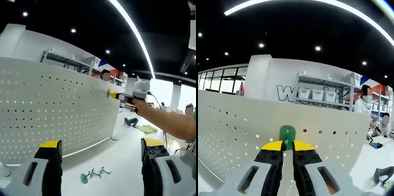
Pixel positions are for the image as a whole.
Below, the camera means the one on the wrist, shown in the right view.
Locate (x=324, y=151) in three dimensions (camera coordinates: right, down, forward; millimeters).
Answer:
(53, 92, 125)

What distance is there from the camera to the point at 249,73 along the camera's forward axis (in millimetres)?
2357

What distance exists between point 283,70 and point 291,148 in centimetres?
273.1

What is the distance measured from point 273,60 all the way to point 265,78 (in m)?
0.760

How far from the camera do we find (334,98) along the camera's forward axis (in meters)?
1.974

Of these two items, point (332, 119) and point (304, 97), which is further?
point (304, 97)

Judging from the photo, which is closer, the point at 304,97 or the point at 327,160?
the point at 327,160

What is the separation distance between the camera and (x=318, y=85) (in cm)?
261.4

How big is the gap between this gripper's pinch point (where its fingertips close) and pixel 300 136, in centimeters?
0.8

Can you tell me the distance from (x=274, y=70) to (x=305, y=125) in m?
2.781

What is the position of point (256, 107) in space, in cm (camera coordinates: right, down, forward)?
(-6.5, 1.6, 13.2)

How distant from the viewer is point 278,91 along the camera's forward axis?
102.16 inches

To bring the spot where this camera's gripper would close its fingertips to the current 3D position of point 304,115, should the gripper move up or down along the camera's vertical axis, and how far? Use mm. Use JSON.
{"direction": "up", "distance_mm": 34}

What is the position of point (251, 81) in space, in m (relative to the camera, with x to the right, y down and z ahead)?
(-1.327, -0.502, 2.336)

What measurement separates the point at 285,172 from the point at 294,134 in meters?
0.093

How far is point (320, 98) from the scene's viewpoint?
2.019m

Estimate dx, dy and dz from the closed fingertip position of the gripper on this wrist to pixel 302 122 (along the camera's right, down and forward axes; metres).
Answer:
(0.011, -0.021, 0.003)

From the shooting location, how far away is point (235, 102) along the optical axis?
133 millimetres

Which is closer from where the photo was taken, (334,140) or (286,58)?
(334,140)

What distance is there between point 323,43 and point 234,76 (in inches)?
148.56

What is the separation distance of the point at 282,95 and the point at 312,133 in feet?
8.209

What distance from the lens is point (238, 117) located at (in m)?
0.131

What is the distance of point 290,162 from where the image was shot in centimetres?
12.5

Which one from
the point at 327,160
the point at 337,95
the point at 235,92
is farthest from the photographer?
the point at 235,92

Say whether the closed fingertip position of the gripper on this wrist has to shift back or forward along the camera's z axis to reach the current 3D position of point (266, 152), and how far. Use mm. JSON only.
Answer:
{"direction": "back", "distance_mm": 59}

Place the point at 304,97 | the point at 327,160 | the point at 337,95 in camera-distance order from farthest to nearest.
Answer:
the point at 337,95, the point at 304,97, the point at 327,160

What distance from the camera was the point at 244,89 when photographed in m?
2.310
